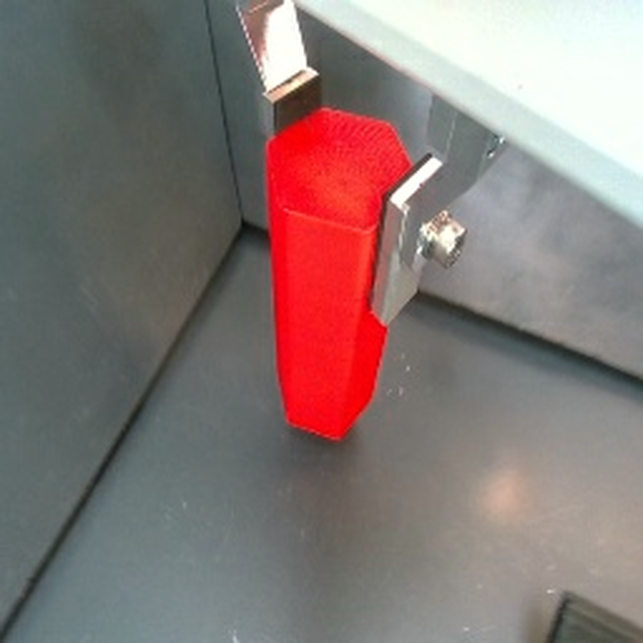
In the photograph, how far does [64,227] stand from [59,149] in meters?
0.03

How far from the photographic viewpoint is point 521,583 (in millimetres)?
181

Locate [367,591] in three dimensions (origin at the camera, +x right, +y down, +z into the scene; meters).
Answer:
(0.025, 0.091, 0.178)

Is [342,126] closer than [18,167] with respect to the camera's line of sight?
Yes

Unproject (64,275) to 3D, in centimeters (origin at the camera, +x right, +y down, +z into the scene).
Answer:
(-12.2, -1.8, 19.1)

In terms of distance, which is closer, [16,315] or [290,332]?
[290,332]

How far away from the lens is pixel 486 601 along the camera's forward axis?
0.581ft

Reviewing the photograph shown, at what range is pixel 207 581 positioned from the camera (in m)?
0.18

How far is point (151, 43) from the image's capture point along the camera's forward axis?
0.24 m

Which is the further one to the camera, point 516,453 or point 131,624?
point 516,453

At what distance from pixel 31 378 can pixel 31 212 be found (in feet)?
0.19

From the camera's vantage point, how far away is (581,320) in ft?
0.75

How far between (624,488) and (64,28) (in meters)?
0.34

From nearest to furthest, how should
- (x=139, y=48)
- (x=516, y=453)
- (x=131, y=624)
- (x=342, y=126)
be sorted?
1. (x=342, y=126)
2. (x=131, y=624)
3. (x=516, y=453)
4. (x=139, y=48)

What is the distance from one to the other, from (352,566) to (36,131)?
21.7 centimetres

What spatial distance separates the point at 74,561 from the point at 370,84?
0.842 feet

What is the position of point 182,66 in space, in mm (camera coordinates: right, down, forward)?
(-86, -126, 254)

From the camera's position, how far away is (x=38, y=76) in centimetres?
19.2

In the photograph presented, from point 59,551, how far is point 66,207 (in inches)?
4.89

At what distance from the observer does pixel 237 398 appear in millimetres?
223

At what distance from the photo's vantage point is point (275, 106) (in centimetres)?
13.0

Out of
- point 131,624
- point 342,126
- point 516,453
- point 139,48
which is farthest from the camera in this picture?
point 139,48

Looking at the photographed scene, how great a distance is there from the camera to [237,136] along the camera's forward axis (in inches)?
10.90
